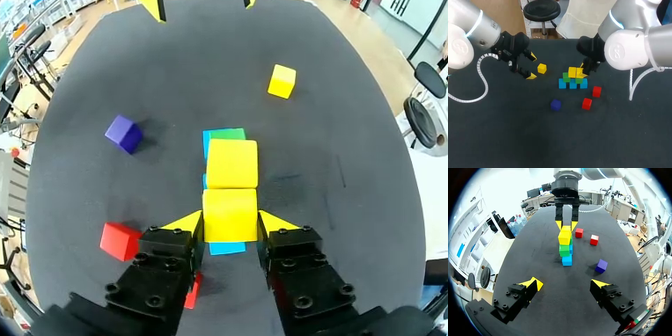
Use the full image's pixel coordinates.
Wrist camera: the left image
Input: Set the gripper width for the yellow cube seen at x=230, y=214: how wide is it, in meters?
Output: Approx. 0.028 meters.
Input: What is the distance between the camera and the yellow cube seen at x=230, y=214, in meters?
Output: Approx. 0.090 meters.
